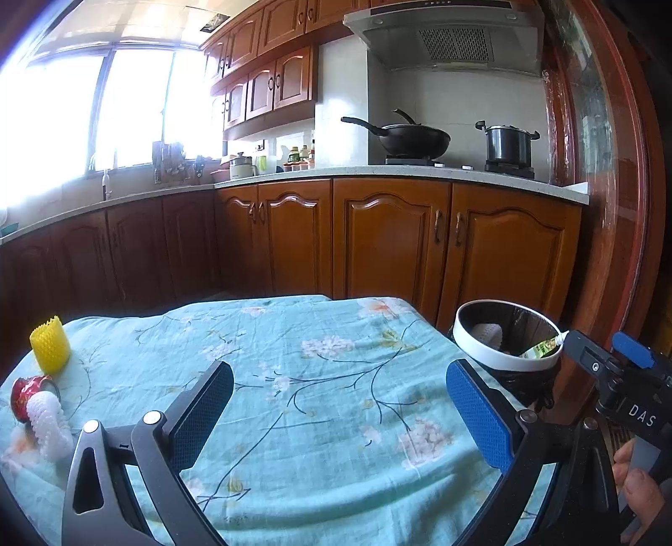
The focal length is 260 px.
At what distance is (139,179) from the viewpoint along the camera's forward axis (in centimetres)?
132.7

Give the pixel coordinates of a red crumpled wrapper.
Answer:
(26, 394)

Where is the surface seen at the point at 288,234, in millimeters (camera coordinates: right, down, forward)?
(-227, -230, 1141)

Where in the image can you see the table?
(294,378)

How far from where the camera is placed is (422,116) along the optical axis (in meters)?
1.16

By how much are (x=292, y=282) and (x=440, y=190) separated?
0.76 m

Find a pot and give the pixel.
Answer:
(508,145)

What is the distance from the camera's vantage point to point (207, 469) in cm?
17.0

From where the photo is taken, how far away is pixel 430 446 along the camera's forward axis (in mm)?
197

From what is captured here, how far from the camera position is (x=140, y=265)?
3.467ft

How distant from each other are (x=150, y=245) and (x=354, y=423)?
4.426 ft

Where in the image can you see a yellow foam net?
(51, 345)

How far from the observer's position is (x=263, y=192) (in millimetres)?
1181

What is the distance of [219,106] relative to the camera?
1.62 m

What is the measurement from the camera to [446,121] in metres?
1.09

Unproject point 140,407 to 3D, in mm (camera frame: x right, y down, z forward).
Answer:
(-240, 146, 225)

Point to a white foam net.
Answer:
(48,424)

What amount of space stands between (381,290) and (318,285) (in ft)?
0.98

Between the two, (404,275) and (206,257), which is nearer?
(404,275)

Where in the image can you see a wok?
[403,139]

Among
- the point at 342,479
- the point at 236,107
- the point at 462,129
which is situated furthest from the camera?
the point at 236,107

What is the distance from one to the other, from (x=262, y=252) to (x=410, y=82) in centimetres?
127.3

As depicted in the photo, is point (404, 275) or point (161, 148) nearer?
point (404, 275)
